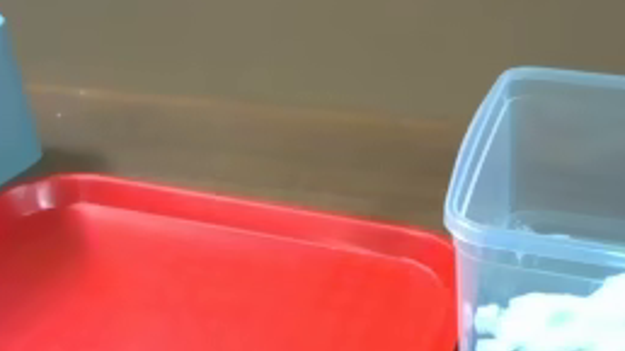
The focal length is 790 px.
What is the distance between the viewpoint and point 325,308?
1.368 feet

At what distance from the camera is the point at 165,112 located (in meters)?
0.657

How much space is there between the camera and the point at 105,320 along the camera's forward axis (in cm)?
41.9

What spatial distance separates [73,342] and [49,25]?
379 millimetres

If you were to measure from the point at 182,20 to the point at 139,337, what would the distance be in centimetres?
33.1

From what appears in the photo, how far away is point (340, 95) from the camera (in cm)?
65.0

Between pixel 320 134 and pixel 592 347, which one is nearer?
pixel 592 347

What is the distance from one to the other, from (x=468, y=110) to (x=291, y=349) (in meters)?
0.300

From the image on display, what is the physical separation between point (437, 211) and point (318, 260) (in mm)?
90

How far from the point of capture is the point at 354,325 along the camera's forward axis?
0.404 m

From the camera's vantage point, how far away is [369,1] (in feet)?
1.987

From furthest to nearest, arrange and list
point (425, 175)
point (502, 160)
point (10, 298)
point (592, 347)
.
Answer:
1. point (425, 175)
2. point (10, 298)
3. point (502, 160)
4. point (592, 347)

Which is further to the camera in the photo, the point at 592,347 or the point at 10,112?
the point at 10,112

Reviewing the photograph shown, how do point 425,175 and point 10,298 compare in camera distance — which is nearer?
point 10,298

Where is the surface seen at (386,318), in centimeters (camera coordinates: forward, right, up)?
(40.6, 3.9, -7.3)

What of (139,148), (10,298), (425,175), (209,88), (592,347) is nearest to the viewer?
(592,347)

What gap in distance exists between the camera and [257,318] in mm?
413

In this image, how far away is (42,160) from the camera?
23.14 inches

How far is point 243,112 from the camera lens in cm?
65.1

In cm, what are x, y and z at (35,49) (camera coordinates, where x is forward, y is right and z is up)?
(72.1, -23.5, 11.0)

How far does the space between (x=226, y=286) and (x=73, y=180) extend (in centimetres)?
14.5

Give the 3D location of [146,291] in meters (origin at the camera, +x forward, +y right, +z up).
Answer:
(0.440, -0.085, -0.061)

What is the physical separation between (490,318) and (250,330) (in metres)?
0.137
